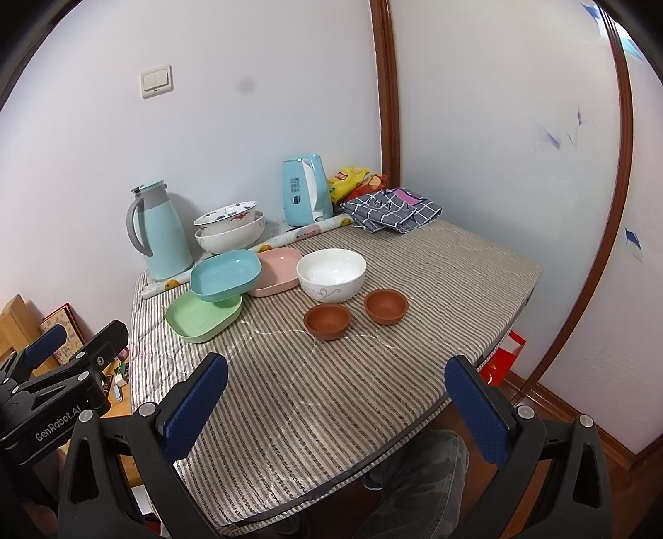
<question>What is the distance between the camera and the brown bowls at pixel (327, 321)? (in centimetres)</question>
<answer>39.7</answer>
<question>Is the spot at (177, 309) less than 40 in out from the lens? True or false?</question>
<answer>True.</answer>
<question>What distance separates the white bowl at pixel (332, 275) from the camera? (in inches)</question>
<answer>19.5</answer>
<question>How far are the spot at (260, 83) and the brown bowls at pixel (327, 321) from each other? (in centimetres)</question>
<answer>69.9</answer>
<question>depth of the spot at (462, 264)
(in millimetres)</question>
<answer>536</answer>
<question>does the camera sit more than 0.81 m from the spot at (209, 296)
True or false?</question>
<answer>False.</answer>
